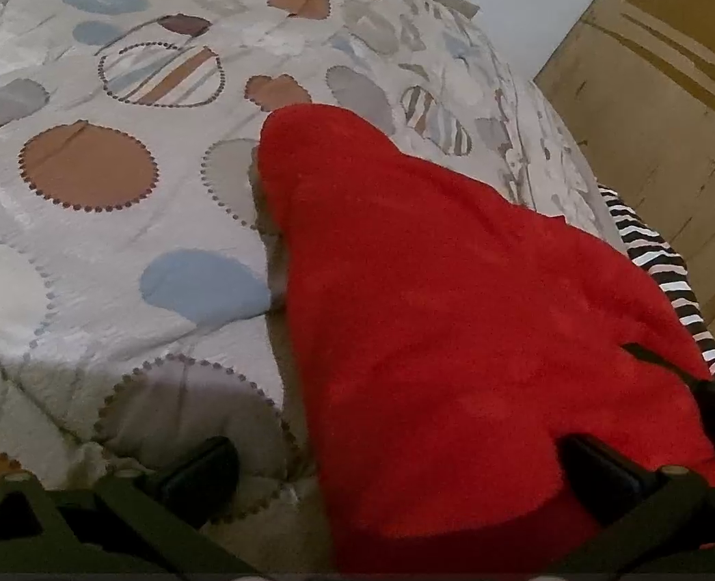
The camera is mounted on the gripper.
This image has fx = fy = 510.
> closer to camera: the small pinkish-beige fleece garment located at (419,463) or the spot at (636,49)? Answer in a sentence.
I can't tell, because I don't see any small pinkish-beige fleece garment.
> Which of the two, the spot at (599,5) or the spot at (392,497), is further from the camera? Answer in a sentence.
Comparing the spot at (392,497) and the spot at (599,5), the more distant object is the spot at (599,5).
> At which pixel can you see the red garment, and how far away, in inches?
(462,325), 6 inches
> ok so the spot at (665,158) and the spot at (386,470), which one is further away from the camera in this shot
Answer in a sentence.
As for the spot at (665,158) and the spot at (386,470), the farther away is the spot at (665,158).
